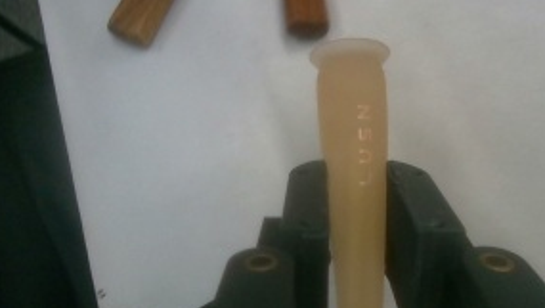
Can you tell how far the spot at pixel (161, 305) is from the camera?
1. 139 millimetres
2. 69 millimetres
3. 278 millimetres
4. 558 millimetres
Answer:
1
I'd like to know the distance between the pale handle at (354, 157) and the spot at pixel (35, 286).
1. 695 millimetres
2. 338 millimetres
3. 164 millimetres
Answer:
3
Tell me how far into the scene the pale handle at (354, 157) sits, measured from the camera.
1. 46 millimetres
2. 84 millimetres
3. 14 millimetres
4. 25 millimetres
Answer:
2
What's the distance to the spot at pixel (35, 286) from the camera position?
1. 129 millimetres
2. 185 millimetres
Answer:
2
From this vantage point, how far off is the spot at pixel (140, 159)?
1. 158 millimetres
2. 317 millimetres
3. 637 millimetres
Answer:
1
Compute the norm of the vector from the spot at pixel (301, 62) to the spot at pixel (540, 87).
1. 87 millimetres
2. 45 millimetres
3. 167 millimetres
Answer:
1
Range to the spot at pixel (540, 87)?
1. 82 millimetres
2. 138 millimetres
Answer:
2
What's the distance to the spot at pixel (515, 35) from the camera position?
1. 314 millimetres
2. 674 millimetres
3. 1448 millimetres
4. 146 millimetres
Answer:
4
